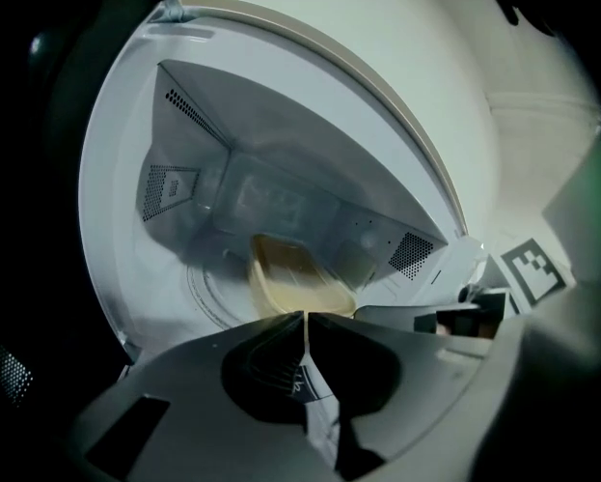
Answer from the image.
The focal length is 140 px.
Seen from the camera, the surface at (x=208, y=323) lies at a depth of 11 centimetres.
Seen from the camera, the surface at (x=214, y=215) lies at a depth of 28 centimetres.
Seen from the camera, the surface at (x=380, y=123) lies at a depth of 6 centimetres.
Seen from the camera, the surface at (x=177, y=230) lies at a depth of 17 centimetres.
Seen from the camera, the surface at (x=205, y=261) lies at a depth of 19 centimetres.
Seen from the camera, the surface at (x=378, y=168) lies at a depth of 8 centimetres.
